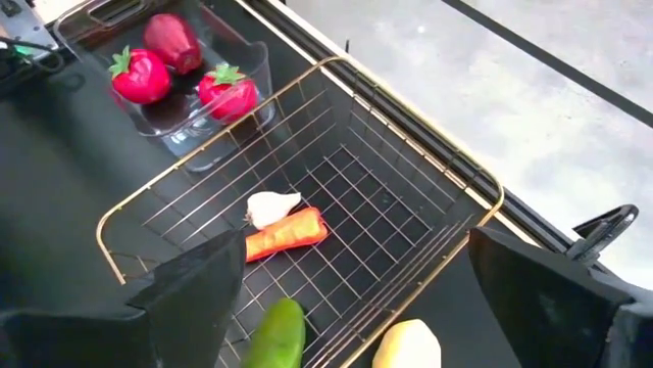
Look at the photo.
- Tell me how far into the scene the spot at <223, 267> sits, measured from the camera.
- Looks like 0.087 metres.
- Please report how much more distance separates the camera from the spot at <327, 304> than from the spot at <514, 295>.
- The spot at <327, 304> is farther by 0.275 metres.
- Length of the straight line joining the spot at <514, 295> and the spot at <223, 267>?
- Best guess: 0.075 metres.
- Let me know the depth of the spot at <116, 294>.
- 0.063 metres or so.
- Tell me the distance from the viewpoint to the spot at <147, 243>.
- Depth: 0.398 metres.
